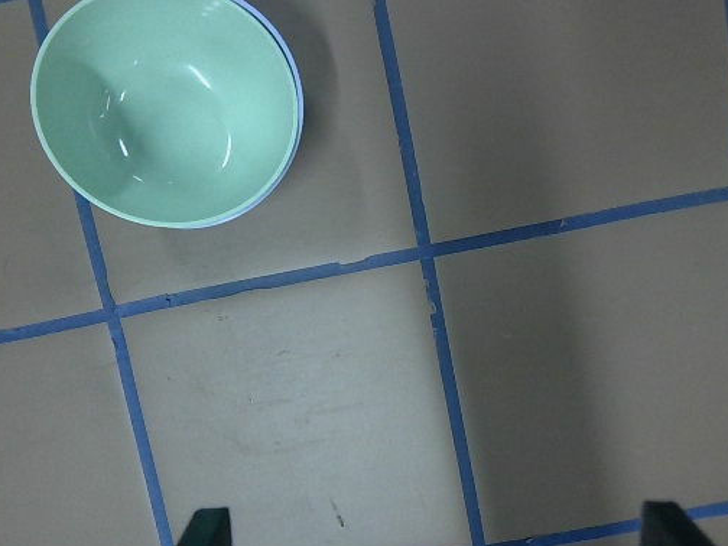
How far is the spot at (198, 146) from me, looking through this camera?
=> 0.480 m
The spot at (497, 506) — depth?
=> 0.511 m
What distance separates the spot at (179, 93) from the camera?
=> 0.475 m
how far apart the spot at (497, 506) and the spot at (198, 146)
=> 0.349 m
